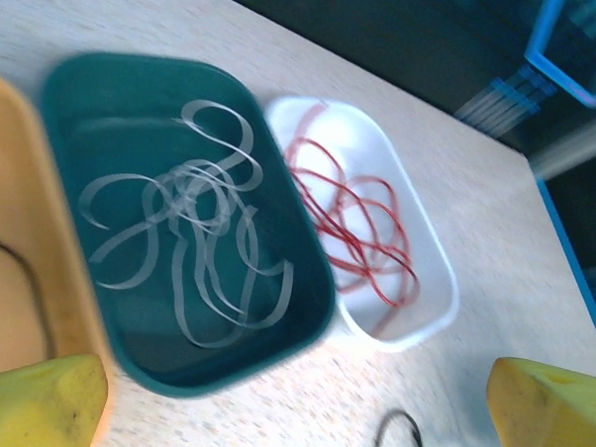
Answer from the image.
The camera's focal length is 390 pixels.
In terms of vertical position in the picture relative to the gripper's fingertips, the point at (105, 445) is further down.
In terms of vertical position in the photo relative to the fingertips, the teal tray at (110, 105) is further up.
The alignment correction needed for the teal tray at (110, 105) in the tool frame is 14.9 cm to the left and 2.7 cm up.
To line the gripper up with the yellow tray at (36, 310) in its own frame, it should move 16.3 cm to the left and 7.7 cm down.
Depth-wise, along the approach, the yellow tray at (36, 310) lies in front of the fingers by 12.2 cm.
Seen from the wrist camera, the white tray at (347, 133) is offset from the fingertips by 5.7 cm to the right.
